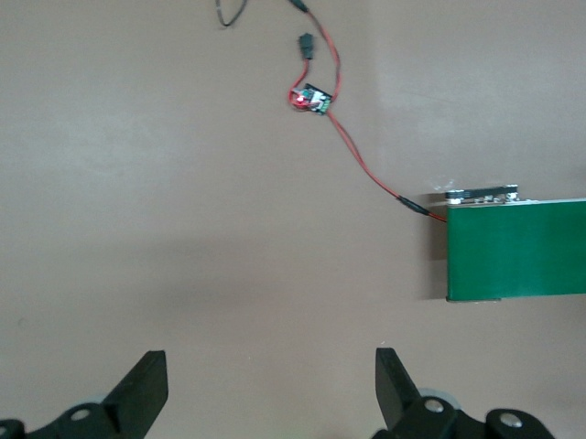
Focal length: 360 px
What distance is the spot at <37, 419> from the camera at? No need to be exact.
Roughly 702 mm
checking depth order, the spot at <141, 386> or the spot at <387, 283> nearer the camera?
The spot at <141, 386>
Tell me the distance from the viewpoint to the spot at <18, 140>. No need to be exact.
Roughly 618 mm
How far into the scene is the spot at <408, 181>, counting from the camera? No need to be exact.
Roughly 603 mm
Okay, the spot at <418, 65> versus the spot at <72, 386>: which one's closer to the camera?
The spot at <418, 65>
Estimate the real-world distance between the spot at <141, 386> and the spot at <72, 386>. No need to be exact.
Roughly 730 mm
